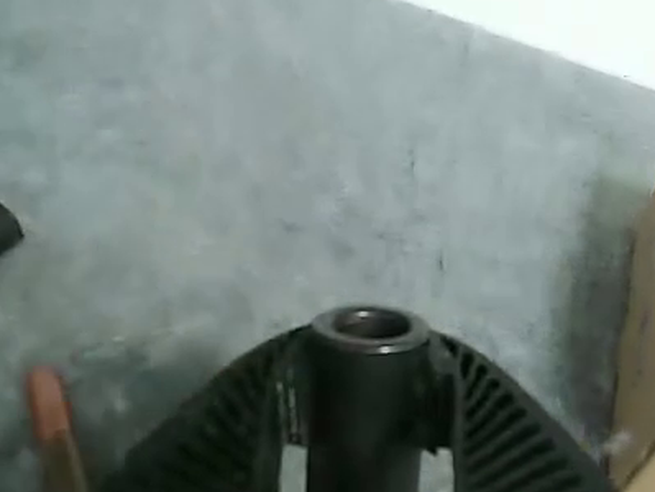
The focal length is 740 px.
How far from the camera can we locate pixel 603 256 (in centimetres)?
30.6

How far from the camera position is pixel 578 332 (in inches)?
10.73

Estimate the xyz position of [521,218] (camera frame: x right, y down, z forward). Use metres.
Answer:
(0.085, -0.012, 0.318)

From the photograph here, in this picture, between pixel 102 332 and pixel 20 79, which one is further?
pixel 20 79

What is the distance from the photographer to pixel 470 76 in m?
0.403

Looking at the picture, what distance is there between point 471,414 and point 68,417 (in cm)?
15.2

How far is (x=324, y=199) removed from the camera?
1.015 ft

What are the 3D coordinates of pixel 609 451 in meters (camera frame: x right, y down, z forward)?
(0.090, 0.066, 0.231)

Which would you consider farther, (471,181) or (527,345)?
(471,181)

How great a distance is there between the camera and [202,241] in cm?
28.3

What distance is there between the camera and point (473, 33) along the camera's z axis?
443mm

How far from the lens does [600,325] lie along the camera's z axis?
277mm

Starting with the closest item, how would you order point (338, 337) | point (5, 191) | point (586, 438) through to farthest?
1. point (338, 337)
2. point (586, 438)
3. point (5, 191)

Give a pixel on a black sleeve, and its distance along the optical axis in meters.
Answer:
[358, 427], 0.116 meters

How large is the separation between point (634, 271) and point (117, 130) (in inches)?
8.80

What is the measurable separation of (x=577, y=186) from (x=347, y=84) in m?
0.127

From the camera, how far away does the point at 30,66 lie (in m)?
0.352

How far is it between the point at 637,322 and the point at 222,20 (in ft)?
0.897
